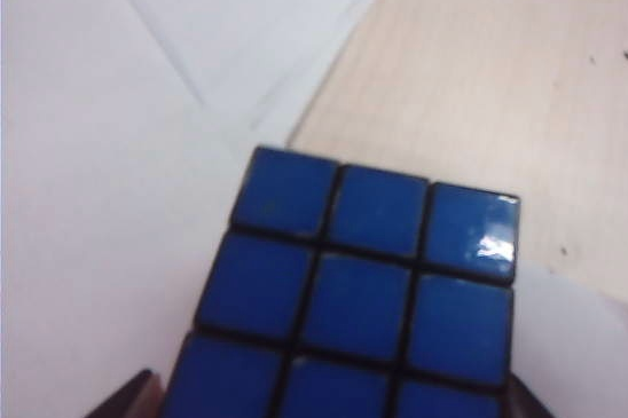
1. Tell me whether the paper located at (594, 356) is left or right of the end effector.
My answer: right.
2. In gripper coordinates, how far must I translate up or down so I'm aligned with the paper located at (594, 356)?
In the tool frame, the vertical correction needed to align with the paper located at (594, 356) is 39 mm down.
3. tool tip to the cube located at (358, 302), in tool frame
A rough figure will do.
6 mm right, 12 mm up and 6 mm forward to get there.
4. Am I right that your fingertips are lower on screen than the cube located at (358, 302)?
Yes.
